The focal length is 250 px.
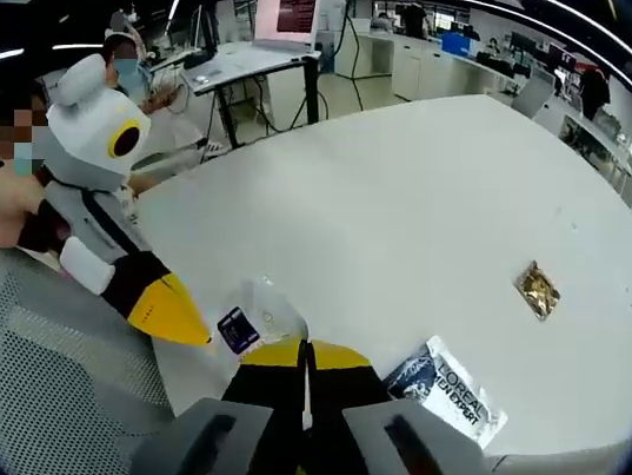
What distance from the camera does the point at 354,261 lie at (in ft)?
0.821

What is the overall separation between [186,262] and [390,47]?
12.771ft

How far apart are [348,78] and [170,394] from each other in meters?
3.856

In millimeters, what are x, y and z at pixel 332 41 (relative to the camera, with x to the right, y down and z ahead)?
(269, -2856, 2822)

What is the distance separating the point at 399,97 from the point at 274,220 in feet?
9.652

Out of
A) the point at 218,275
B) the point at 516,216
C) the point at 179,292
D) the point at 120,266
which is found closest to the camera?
the point at 120,266

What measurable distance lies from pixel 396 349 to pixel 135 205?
1.372 ft

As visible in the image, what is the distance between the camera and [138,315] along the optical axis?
101mm

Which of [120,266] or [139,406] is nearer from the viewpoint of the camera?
[120,266]

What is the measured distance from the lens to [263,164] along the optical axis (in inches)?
14.65

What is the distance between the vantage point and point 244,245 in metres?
0.268

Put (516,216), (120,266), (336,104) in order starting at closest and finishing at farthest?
(120,266) < (516,216) < (336,104)

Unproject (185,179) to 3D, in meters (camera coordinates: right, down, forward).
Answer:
(-0.215, -0.095, 0.363)

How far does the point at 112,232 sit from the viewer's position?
12.7cm

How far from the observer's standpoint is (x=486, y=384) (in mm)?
153

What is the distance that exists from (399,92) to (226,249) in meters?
2.941

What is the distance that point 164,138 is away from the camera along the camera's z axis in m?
1.192

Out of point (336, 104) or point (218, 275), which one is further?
point (336, 104)

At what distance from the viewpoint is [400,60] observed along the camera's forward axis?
2.117m

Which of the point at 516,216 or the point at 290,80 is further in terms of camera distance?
the point at 290,80

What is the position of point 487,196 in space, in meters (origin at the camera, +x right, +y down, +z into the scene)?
(0.261, -0.061, 0.309)

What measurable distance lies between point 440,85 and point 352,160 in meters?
2.398

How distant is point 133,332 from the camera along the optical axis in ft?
0.636
